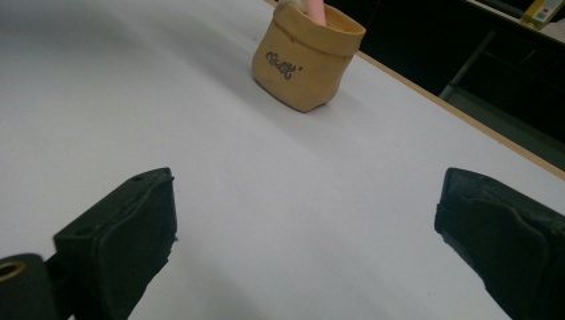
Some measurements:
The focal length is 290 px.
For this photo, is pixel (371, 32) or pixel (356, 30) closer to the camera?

Pixel (356, 30)

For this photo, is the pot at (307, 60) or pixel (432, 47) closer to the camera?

The pot at (307, 60)

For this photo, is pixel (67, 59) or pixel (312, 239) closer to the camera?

Pixel (312, 239)

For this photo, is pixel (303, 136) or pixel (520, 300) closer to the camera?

Pixel (520, 300)

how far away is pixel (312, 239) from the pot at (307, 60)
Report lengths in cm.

About 14.3 centimetres

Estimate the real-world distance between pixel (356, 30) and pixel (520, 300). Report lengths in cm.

About 24.0 centimetres

